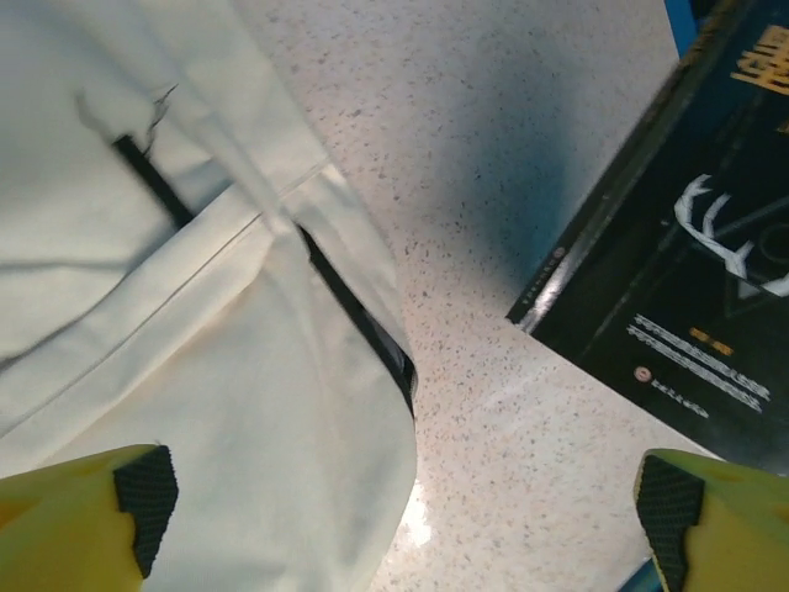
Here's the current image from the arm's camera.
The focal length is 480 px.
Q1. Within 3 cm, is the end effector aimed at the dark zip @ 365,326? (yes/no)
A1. No.

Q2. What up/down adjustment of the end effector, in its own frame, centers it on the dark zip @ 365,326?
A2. Move the gripper 7.2 cm down.

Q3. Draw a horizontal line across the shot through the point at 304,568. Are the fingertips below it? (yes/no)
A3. No.

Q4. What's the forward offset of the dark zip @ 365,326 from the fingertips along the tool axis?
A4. Around 17.6 cm forward.

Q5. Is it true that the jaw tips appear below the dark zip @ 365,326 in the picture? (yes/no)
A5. Yes.

